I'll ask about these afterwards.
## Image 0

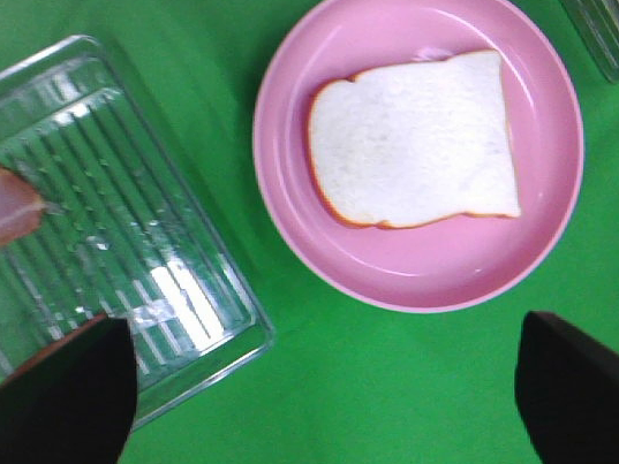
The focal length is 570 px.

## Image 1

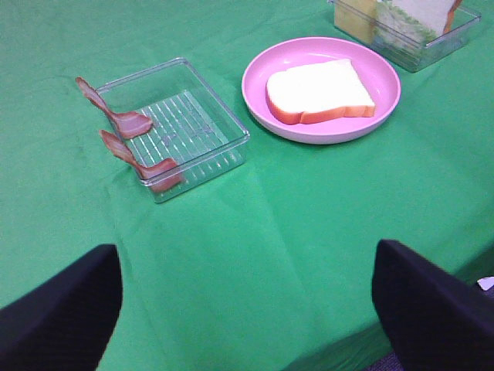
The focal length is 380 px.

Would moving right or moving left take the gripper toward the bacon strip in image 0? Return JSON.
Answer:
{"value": "left"}
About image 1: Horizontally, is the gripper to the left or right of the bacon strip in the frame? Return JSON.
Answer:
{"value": "right"}
